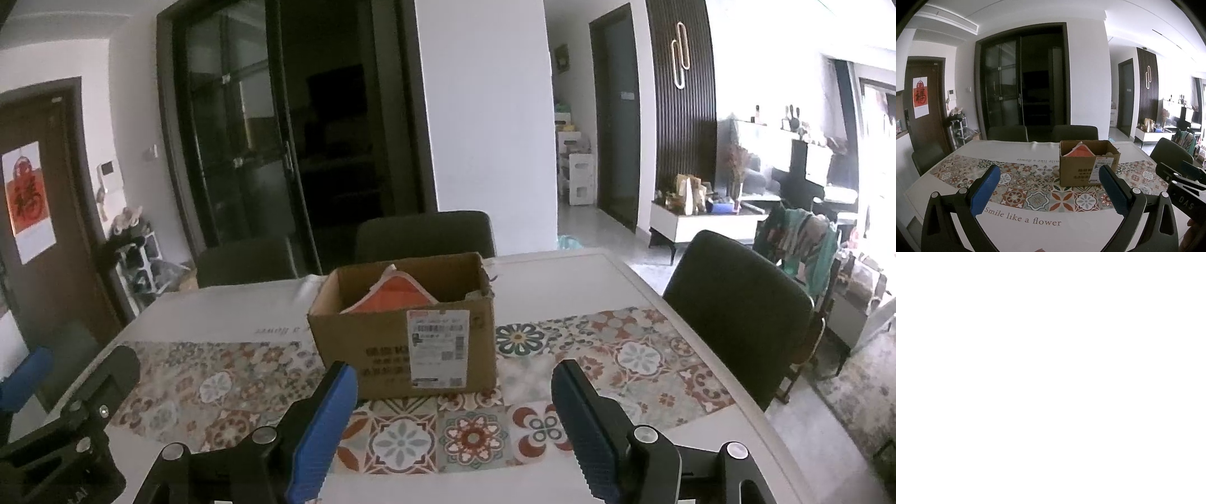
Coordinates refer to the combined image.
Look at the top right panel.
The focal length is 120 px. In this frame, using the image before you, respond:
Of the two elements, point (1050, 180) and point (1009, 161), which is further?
point (1009, 161)

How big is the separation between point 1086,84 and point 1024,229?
1641 millimetres

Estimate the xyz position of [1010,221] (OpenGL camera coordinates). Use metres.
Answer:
(-0.129, -0.296, -0.294)

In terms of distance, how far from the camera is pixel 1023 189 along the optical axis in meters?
0.454

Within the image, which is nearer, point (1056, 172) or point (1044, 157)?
point (1056, 172)

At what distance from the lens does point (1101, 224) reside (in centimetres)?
26.5

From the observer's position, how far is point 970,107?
1.771 meters

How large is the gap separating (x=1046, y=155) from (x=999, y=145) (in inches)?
15.94

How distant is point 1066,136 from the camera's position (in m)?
0.912

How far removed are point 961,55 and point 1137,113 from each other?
400.3cm

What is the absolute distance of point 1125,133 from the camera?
296.2cm

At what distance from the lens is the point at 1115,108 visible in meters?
3.476

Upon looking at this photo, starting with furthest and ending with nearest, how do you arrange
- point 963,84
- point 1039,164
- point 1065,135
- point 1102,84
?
point 963,84, point 1102,84, point 1065,135, point 1039,164

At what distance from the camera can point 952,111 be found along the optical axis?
1.656 m

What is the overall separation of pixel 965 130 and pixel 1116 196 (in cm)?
228.1

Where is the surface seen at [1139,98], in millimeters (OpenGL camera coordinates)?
(2069, 767, -2076)

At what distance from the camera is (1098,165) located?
0.408m
